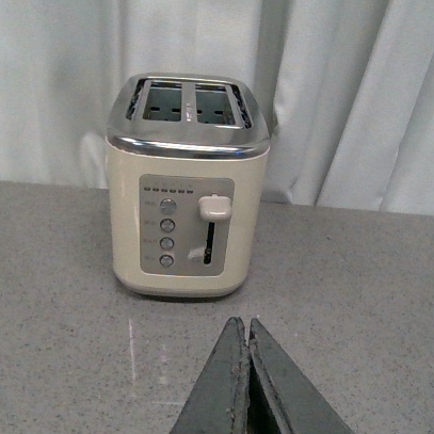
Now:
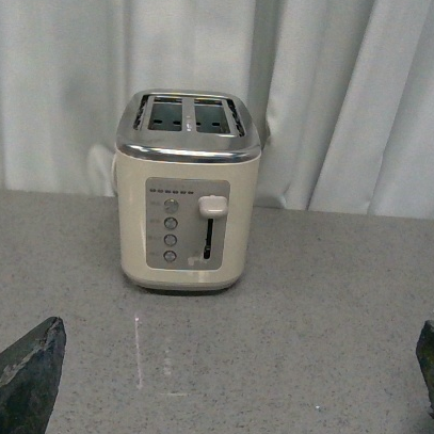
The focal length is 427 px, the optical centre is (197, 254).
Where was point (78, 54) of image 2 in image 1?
[68, 33]
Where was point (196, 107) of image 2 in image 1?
[197, 93]
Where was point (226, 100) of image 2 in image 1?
[230, 86]
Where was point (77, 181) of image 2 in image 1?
[68, 172]
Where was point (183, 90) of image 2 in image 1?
[184, 74]
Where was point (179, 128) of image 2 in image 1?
[178, 117]
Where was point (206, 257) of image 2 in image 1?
[206, 262]
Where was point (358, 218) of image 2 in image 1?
[370, 214]
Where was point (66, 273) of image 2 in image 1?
[54, 275]
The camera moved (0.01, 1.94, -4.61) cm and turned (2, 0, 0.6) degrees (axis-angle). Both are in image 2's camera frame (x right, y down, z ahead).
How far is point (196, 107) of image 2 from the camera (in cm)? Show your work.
In image 1: (197, 93)
Lens distortion: small
Corrected for the turn = (197, 93) rotated by (-2, 0, -0.6) degrees = (195, 110)
Disparity in y = 110 − 107 = 3 px, too small to triangulate
Estimated depth ≈ 55.5 cm
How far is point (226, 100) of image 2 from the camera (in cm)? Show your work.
In image 1: (230, 86)
Lens distortion: small
Corrected for the turn = (230, 86) rotated by (-2, 0, -0.6) degrees = (228, 103)
Disparity in y = 103 − 100 = 3 px, too small to triangulate
Estimated depth ≈ 57.4 cm
